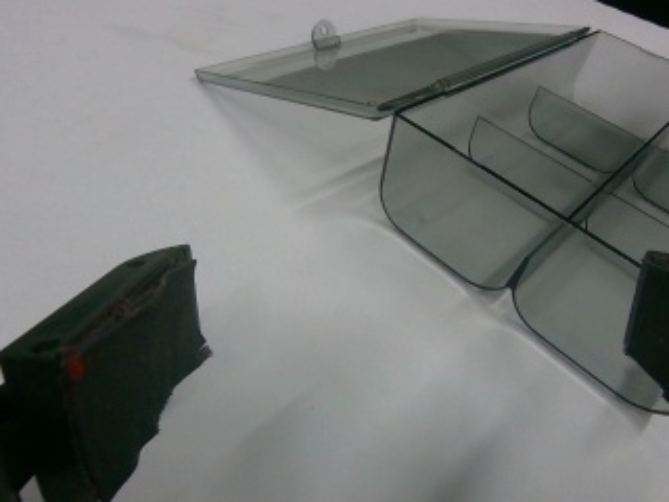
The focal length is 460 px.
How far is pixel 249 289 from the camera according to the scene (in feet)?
0.491

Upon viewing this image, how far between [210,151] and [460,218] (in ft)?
0.363

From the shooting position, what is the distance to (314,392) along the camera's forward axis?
12.7 cm

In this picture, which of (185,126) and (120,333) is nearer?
(120,333)

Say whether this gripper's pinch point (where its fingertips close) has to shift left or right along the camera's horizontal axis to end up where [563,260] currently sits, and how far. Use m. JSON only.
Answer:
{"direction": "right", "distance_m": 0.048}

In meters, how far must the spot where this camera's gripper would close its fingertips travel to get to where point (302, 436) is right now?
0.049

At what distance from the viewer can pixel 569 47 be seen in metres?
0.220

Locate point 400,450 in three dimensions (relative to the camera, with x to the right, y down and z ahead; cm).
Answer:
(1.7, 5.3, 11.8)

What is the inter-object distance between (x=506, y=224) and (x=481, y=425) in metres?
0.059

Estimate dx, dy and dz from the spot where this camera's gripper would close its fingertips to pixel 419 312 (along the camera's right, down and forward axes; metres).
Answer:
(0.010, 0.013, 0.037)

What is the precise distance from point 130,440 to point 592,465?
0.117 metres

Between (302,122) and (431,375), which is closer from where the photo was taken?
(431,375)

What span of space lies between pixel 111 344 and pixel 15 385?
0.012m

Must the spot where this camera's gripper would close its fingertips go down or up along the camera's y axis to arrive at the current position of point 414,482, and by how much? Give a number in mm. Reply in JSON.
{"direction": "down", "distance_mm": 51}

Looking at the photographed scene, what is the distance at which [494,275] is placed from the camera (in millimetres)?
150

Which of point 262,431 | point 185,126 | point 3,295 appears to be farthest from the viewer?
point 185,126

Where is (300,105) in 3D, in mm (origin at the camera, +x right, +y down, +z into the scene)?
(-17, -73, 231)

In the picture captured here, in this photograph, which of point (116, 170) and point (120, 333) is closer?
point (120, 333)

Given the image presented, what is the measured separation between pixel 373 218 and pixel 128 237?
87 mm

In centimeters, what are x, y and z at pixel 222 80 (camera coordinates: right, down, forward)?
(-5.6, -8.6, 23.5)

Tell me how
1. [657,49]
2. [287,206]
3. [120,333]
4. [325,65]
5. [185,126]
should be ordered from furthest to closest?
[657,49]
[325,65]
[185,126]
[287,206]
[120,333]

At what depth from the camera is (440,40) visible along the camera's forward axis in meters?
0.311

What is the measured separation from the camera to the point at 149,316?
0.076 meters

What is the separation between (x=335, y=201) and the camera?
0.603ft

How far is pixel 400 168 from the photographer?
0.157 metres

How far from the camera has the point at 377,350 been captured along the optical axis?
0.138 m

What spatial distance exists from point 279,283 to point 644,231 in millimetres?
163
